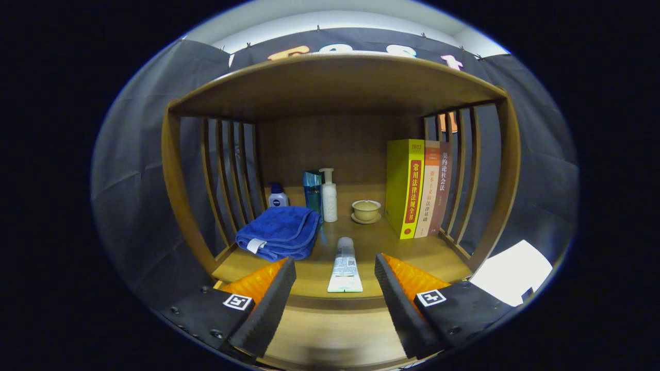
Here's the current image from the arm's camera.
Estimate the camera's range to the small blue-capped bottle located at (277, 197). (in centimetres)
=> around 51.2 centimetres
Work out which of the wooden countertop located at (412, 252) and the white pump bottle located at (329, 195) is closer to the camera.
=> the wooden countertop
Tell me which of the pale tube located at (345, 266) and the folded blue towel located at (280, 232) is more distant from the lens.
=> the folded blue towel
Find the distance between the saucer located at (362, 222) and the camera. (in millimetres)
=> around 487 millimetres
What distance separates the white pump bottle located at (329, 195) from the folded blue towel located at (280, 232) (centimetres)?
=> around 20.2 centimetres
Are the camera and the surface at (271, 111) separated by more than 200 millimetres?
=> yes
